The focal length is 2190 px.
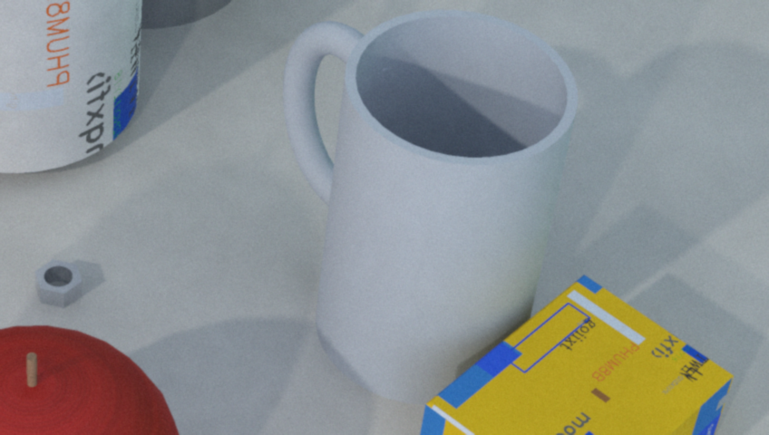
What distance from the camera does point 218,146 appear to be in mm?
727

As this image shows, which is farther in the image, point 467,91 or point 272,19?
point 272,19

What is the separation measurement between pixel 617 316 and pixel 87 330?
0.159 metres

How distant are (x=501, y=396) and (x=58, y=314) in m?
0.142

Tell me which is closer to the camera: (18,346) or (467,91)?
(18,346)

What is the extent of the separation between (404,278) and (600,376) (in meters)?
0.063

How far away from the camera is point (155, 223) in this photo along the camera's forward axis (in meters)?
0.699

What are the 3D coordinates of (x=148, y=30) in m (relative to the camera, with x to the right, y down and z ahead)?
(-0.082, -0.065, 0.766)

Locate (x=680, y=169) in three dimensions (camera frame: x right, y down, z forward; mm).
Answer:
(100, -16, 743)

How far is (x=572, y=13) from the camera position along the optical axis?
0.797 meters

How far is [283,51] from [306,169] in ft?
0.309

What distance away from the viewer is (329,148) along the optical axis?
0.732m

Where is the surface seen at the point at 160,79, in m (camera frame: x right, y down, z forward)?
(-0.076, -0.047, 0.748)

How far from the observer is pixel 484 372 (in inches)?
24.59

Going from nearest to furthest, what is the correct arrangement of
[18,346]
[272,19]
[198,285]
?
[18,346] < [198,285] < [272,19]

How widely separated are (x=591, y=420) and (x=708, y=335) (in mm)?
87

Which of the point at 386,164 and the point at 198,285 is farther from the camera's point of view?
the point at 198,285

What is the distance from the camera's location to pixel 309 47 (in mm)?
651

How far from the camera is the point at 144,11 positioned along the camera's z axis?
76.0 cm

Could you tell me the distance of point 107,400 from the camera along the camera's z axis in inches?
21.84

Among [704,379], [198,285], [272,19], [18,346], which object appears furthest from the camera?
[272,19]

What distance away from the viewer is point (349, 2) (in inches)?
31.04

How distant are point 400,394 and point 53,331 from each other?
12.5 centimetres
